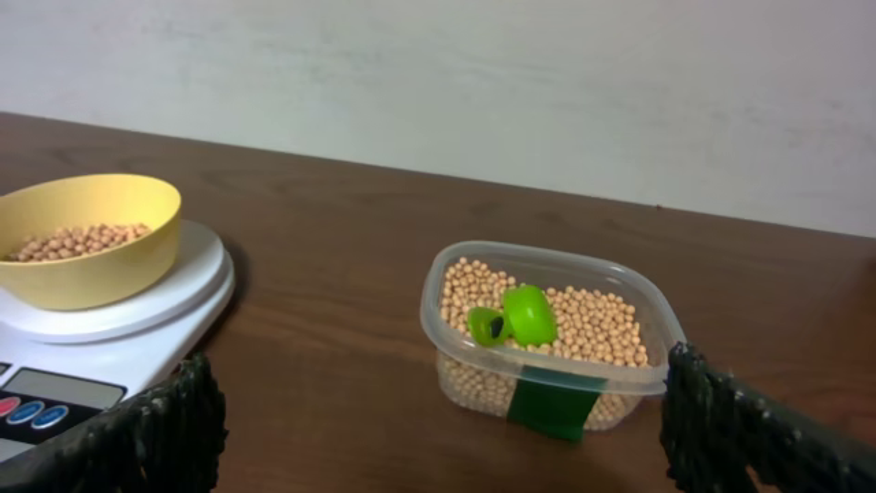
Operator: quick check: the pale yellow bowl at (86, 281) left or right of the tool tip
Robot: left
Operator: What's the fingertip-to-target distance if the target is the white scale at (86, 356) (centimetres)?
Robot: 27.4 centimeters
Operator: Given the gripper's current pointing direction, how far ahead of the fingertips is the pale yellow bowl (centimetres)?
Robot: 15.2 centimeters
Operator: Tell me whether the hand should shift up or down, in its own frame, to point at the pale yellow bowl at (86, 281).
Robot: down
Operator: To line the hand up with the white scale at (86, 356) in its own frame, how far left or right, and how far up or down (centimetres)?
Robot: 21.1 centimeters to the left; 10.2 centimeters down
